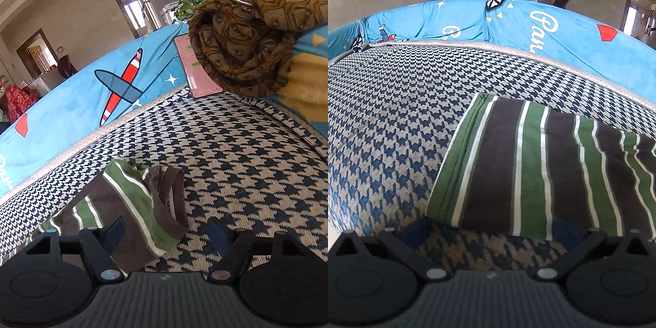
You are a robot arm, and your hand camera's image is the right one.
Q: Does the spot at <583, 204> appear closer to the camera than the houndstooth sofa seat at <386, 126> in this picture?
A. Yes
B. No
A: A.
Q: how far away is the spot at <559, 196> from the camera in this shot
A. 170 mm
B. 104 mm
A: A.
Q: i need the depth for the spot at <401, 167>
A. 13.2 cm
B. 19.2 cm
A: B.
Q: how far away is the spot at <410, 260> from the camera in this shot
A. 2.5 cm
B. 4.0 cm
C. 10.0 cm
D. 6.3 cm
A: D.
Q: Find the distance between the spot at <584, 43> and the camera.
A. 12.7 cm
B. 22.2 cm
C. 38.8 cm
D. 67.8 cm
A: C.
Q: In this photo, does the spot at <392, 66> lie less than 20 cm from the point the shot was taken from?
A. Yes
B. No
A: B.
